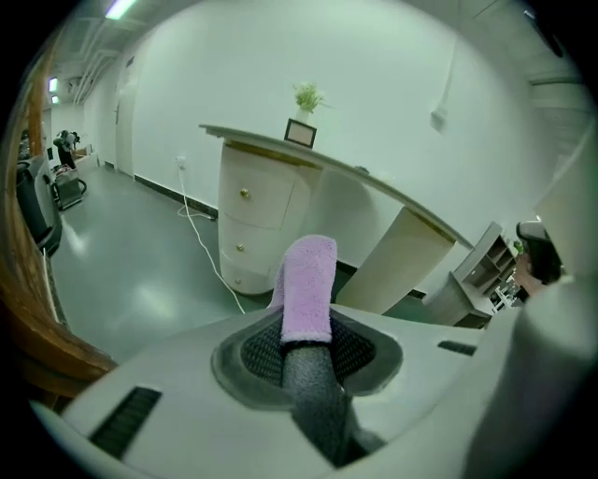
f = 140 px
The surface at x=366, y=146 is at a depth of 0.686 metres.
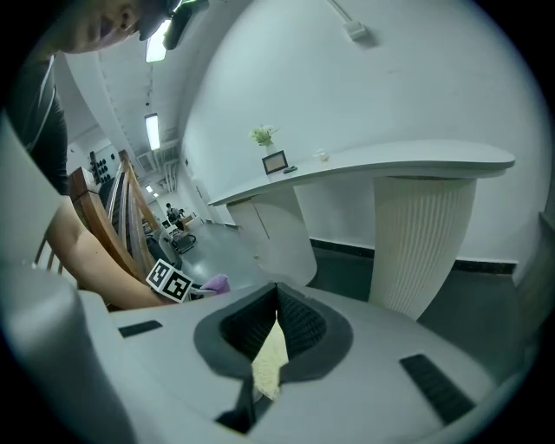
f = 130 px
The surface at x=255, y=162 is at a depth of 1.144 metres.
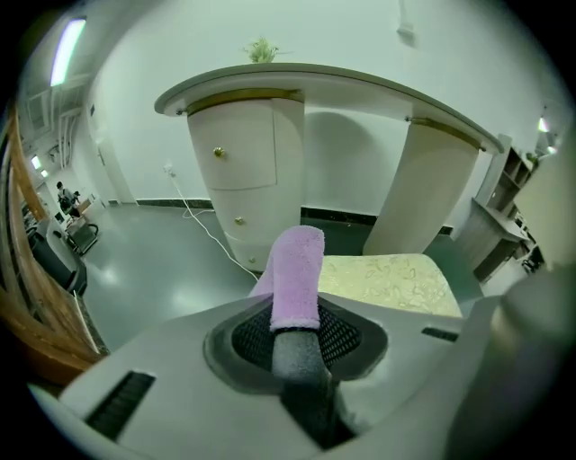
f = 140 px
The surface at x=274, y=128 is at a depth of 0.294 metres.
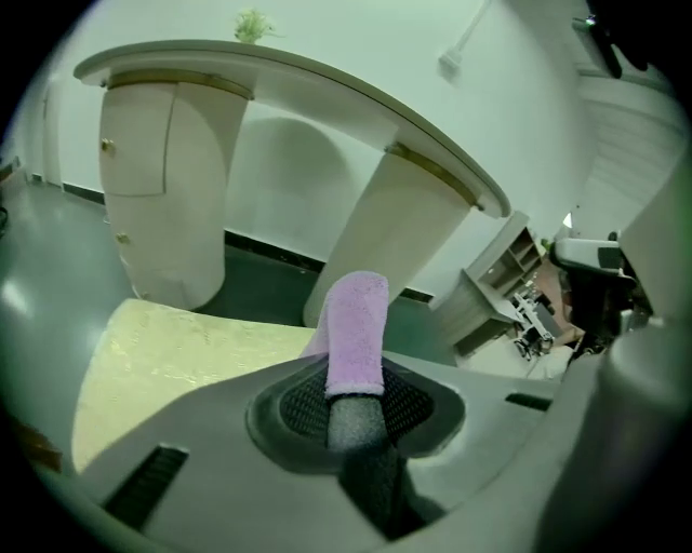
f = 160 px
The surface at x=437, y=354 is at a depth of 1.012 metres.
